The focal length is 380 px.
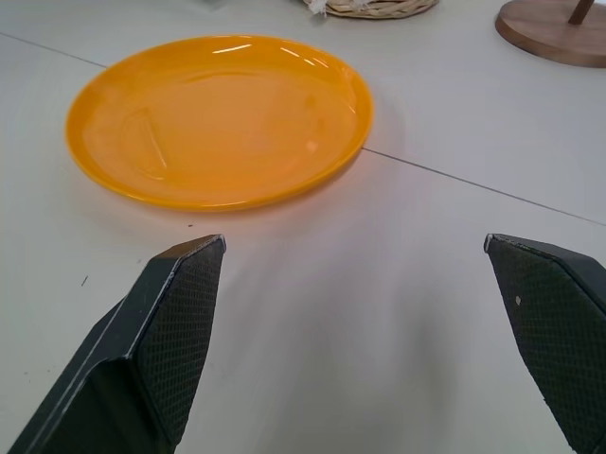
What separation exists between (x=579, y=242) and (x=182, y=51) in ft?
1.01

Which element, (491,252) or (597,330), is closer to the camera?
(597,330)

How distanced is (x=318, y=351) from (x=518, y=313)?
0.09 meters

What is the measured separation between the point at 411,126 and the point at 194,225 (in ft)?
0.57

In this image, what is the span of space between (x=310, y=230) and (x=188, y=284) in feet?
0.43

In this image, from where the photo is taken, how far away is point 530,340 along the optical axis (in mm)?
83

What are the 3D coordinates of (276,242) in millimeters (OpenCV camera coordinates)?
(-12, 8, 196)

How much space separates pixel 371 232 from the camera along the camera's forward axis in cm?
20.4

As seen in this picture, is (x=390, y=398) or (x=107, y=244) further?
(x=107, y=244)

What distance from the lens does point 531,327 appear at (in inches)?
3.25

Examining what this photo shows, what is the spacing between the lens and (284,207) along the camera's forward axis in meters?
0.21

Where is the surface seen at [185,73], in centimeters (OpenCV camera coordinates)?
(-9.2, -12.5, 30.2)

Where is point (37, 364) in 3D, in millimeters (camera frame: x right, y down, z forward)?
(-106, 56, 150)

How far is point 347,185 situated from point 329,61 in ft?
0.39

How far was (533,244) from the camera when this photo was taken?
0.09 m

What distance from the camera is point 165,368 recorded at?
6.6cm

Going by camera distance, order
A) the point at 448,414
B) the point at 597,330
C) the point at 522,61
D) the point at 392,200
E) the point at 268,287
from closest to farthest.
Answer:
the point at 597,330
the point at 448,414
the point at 268,287
the point at 392,200
the point at 522,61

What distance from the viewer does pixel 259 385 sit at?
14.5 cm

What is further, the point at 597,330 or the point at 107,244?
the point at 107,244

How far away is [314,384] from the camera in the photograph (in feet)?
0.48

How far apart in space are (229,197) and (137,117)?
10.8cm

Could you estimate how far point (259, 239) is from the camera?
19.7 centimetres

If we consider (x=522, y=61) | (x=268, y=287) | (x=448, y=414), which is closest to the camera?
(x=448, y=414)
